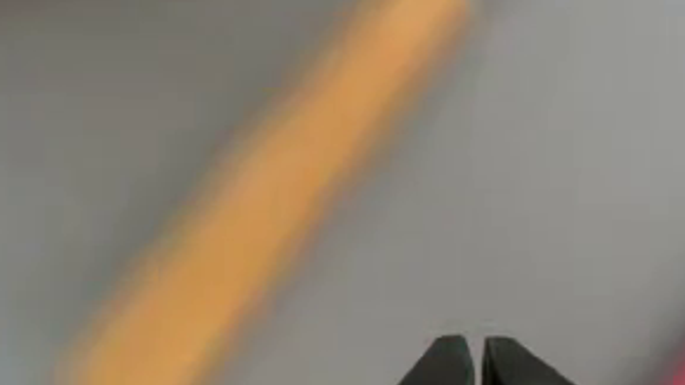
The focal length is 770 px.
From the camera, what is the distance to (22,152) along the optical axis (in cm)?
14.1

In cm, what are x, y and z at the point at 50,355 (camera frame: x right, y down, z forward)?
(-5.2, 2.9, 14.1)

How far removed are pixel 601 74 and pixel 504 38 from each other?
0.019m

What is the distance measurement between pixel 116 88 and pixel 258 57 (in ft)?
0.083

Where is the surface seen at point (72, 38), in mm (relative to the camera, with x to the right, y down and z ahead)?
(-46, -26, 140)

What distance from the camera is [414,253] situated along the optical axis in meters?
0.139

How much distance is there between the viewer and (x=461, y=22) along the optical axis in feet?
0.452

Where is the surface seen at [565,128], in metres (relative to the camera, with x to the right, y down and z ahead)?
(0.041, -0.012, 0.137)

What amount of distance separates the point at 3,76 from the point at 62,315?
0.140 ft

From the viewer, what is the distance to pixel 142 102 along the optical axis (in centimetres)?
14.0

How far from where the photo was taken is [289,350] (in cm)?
14.0

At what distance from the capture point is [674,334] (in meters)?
0.137

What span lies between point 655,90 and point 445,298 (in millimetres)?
54

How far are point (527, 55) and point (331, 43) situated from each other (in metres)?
0.035

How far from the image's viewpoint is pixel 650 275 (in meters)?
0.137

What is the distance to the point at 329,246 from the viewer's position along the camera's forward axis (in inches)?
5.50

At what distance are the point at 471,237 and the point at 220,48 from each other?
0.055 metres

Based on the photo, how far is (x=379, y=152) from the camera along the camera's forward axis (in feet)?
0.456
